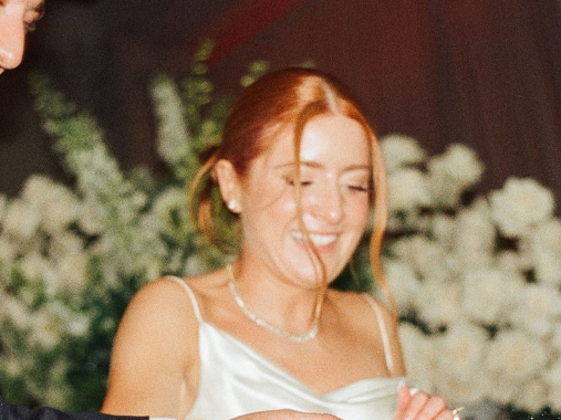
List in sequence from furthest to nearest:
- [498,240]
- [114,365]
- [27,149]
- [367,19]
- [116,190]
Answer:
[27,149] → [367,19] → [498,240] → [116,190] → [114,365]

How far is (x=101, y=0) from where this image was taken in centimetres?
715

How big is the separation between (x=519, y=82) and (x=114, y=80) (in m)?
3.12

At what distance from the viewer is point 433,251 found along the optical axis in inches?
107

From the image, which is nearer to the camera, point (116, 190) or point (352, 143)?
point (352, 143)

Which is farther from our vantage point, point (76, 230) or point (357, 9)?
point (357, 9)

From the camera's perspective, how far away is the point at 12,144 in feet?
23.0

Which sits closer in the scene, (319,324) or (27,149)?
(319,324)

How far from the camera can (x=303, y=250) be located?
72.9 inches

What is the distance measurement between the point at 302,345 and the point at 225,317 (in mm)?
147

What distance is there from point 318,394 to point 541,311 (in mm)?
807

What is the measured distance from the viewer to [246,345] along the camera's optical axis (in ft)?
5.96

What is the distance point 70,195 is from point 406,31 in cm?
317

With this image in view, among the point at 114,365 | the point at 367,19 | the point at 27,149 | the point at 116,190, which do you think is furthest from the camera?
the point at 27,149

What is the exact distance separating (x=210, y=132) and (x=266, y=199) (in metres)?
0.87

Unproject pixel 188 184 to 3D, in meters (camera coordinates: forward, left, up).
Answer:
(2.64, 0.22, 0.06)

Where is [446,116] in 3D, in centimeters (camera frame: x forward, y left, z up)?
(542, -81, 45)

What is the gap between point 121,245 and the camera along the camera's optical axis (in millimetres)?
2704

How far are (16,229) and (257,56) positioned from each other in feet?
12.5

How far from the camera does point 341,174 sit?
1.84 metres

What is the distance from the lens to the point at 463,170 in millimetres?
2879

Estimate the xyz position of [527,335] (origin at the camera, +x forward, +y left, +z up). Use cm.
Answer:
(242, -55, -28)

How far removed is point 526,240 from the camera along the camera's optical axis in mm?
2713
